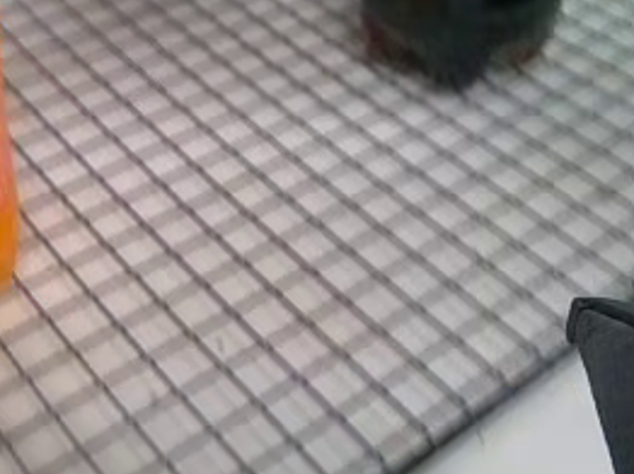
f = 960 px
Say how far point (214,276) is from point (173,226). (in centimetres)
2.0 cm.

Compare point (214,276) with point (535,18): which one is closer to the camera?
Point (214,276).

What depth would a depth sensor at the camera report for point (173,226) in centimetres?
25.1 cm.

